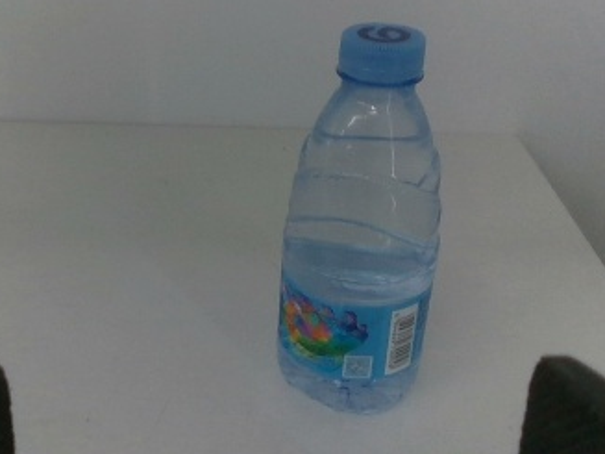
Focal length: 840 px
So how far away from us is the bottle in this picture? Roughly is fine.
Around 326 millimeters.
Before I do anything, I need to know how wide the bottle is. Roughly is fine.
Just about 61 millimeters.
